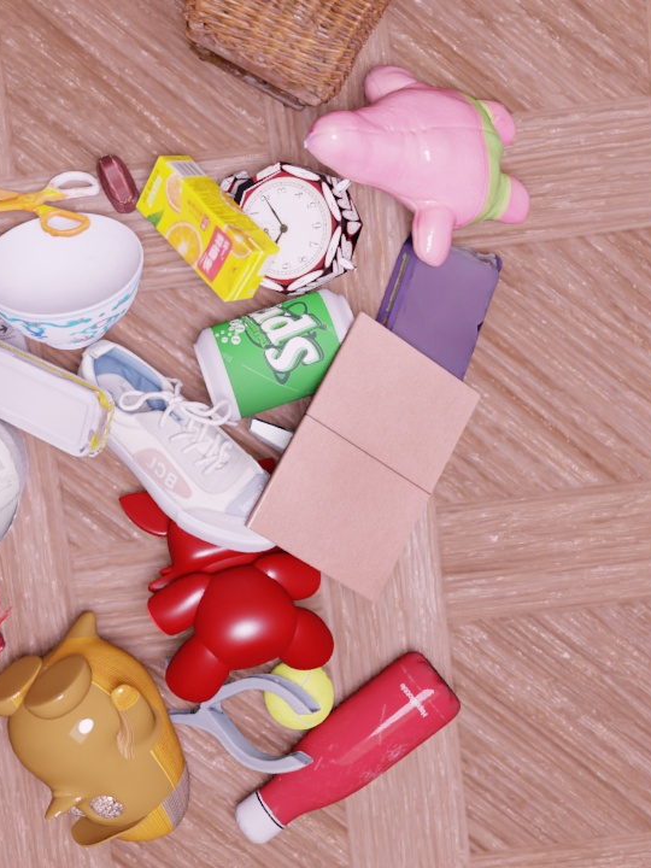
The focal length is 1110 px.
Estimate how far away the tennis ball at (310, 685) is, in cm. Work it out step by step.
Edges: (263, 696), (334, 696)
Real size ~ 6.8 cm
Size in the image = 334 - 263 = 71 px
Distance from the camera = focal length * real size / size in the image = 1110 * 6.8 / 71 = 106.3 cm
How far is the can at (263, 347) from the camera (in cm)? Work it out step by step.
Edges: (200, 369), (352, 318)
Real size ~ 14.5 cm
Size in the image = sqrt((352 - 200)**2 + (369 - 318)**2) = 160 px
Distance from the camera = focal length * real size / size in the image = 1110 * 14.5 / 160 = 100.6 cm
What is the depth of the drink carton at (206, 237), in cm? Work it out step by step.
Edges: (151, 170), (260, 283)
Real size ~ 13.7 cm
Size in the image = sqrt((260 - 151)**2 + (283 - 170)**2) = 157 px
Distance from the camera = focal length * real size / size in the image = 1110 * 13.7 / 157 = 96.9 cm
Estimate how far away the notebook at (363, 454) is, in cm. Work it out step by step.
Edges: (422, 354), (308, 564)
Real size ~ 20.6 cm
Size in the image = sqrt((422 - 308)**2 + (564 - 354)**2) = 239 px
Distance from the camera = focal length * real size / size in the image = 1110 * 20.6 / 239 = 95.7 cm
